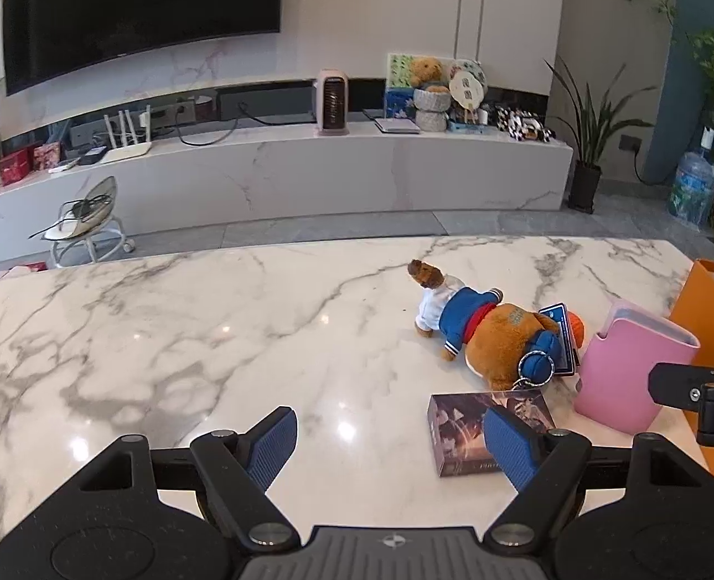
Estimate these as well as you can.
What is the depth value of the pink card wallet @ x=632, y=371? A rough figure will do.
Its depth is about 0.25 m.
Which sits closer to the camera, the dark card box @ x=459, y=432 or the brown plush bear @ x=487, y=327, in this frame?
The dark card box is closer to the camera.
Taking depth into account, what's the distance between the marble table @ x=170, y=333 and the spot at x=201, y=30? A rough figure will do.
That's roughly 1.33 m.
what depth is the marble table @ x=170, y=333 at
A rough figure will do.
I'd estimate 0.39 m.
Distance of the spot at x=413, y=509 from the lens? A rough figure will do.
0.24 m or so.
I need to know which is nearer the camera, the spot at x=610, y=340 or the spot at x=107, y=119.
The spot at x=610, y=340 is nearer the lens.
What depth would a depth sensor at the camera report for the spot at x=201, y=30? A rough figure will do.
Around 1.20 m.
